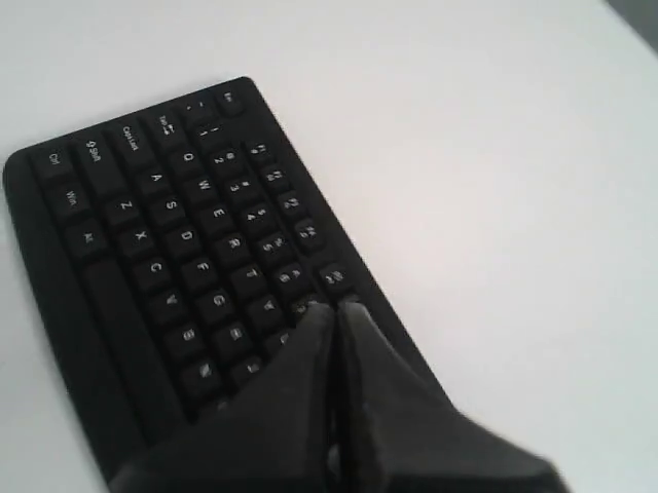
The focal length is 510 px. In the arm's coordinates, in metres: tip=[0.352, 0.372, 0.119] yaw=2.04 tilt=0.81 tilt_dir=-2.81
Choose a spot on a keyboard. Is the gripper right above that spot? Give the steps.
Keyboard: at (181, 238)
Spot straight below the gripper: (283, 417)
Offset right in the picture: about -0.055 m
Offset up in the picture: about 0.079 m
Picture right, in the arm's axes = (cos(yaw), sin(yaw)) = (cos(2.04), sin(2.04)) = (-0.452, 0.892)
Picture up, in the arm's axes = (-sin(yaw), cos(yaw)) = (-0.892, -0.452)
Move = offset right * picture right + offset up * picture up = -0.055 * (-0.452, 0.892) + 0.079 * (-0.892, -0.452) = (-0.046, -0.085) m
Target = tip + move = (0.352, 0.372) + (-0.046, -0.085) = (0.306, 0.287) m
Length of the move = sqrt((-0.046)^2 + (-0.085)^2) = 0.097 m
Lined up (within 0.02 m)? 0.097 >= 0.02, so no
